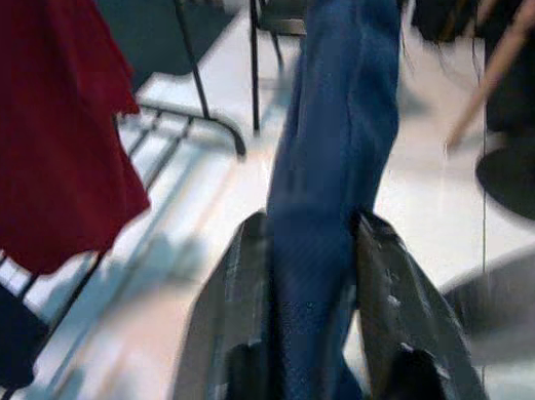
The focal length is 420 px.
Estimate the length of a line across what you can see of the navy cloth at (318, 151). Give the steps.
Physical size ≈ 3.2 cm
Edges: (278, 146), (386, 161)
Size in pixels = √((386 − 278)² + (161 − 146)²) = 109 px
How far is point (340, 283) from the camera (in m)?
0.087
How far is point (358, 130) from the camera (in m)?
0.106
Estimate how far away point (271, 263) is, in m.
0.087
